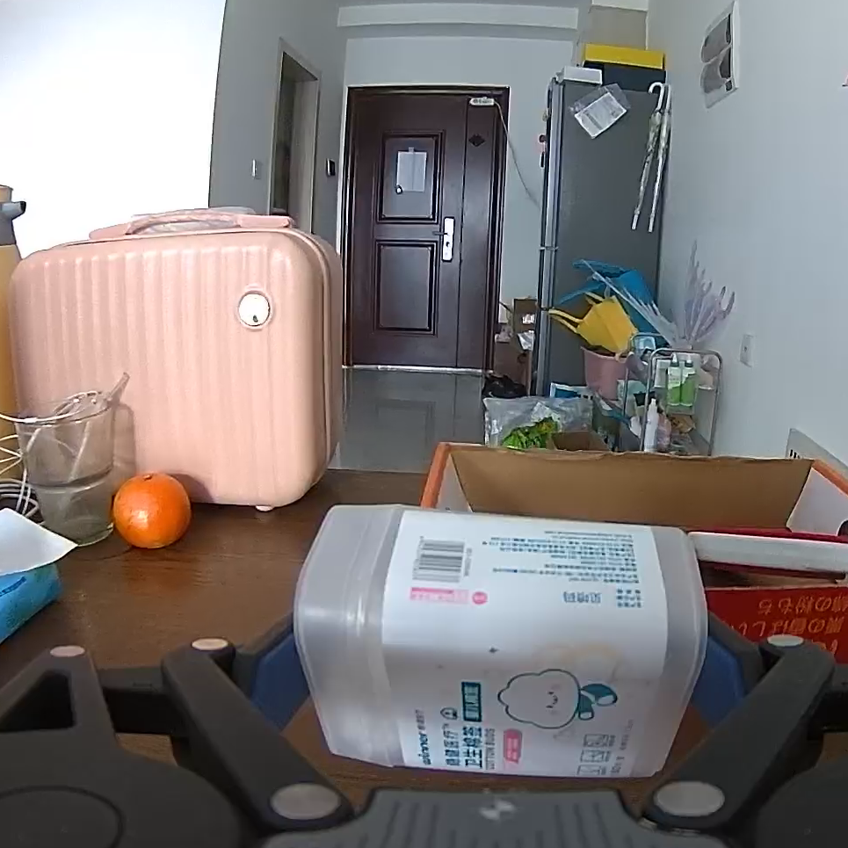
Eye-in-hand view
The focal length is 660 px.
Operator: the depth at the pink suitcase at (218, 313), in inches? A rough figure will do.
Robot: 19
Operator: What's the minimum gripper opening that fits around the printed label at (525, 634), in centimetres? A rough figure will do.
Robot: 5
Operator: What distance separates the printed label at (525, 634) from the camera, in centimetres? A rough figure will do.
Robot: 12
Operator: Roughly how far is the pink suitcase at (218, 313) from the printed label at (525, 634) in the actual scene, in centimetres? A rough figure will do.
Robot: 45
